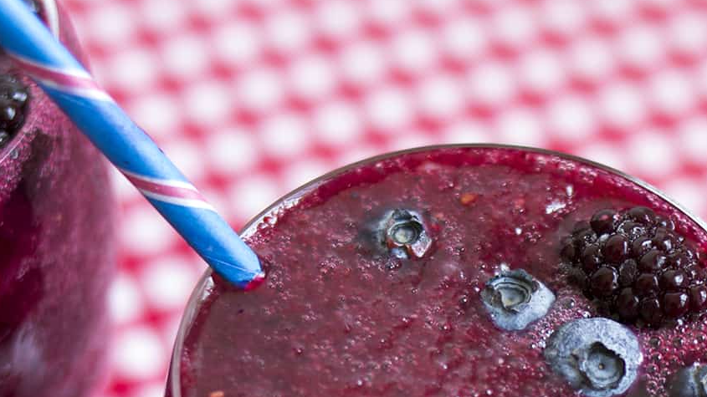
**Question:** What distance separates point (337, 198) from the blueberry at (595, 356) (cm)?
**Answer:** Around 4.8 cm.

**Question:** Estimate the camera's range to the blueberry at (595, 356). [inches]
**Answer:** Around 13.2 in.

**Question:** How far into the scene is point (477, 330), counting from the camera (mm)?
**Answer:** Around 341 mm.

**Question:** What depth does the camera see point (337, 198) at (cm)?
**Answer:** Around 35.6 cm.

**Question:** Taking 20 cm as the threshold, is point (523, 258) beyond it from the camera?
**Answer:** Yes.

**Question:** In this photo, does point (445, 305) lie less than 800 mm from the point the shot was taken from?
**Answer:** Yes.

